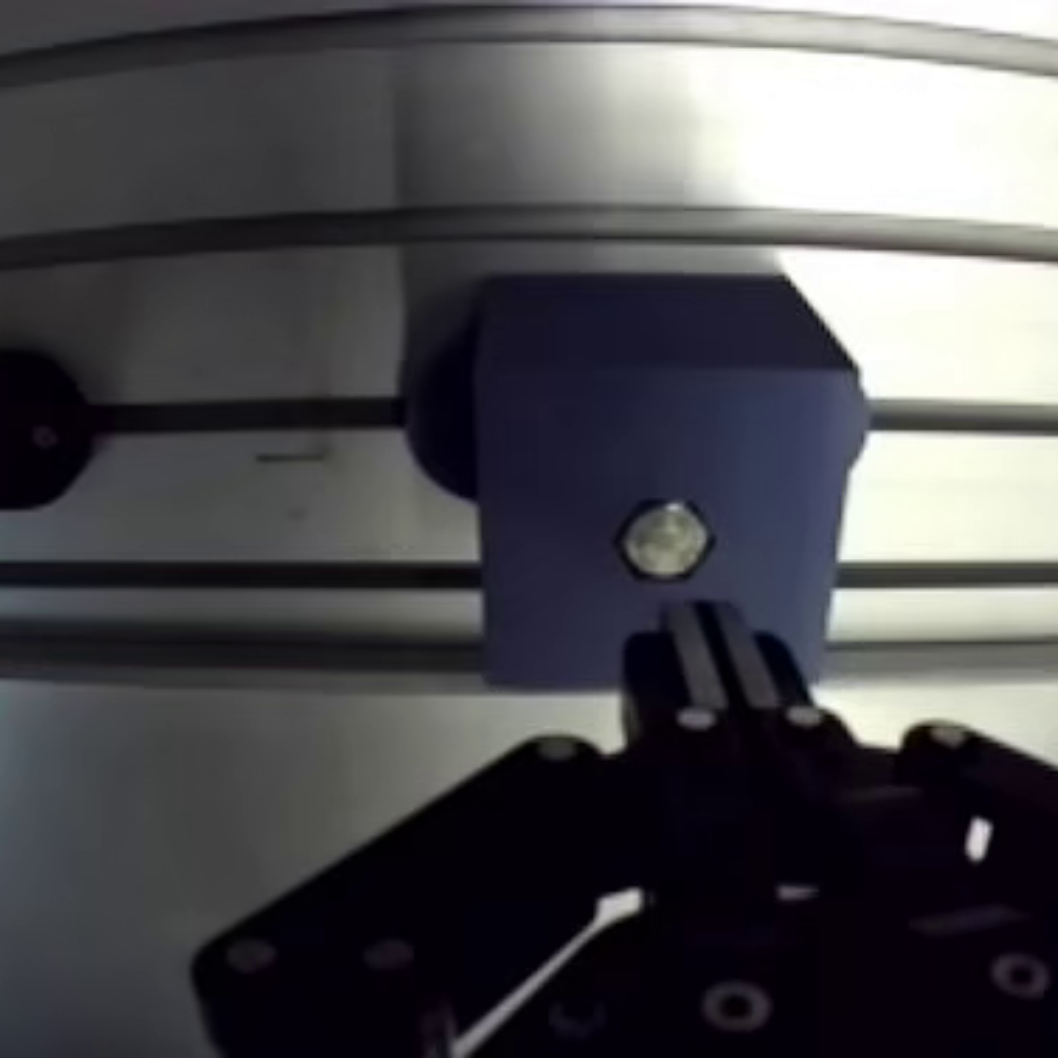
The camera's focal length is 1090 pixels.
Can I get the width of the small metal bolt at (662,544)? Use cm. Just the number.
1.8
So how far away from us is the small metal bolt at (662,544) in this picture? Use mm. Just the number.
217
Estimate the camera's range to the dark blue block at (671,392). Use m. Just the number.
0.202
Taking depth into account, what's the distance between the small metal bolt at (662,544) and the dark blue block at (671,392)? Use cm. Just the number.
3.2
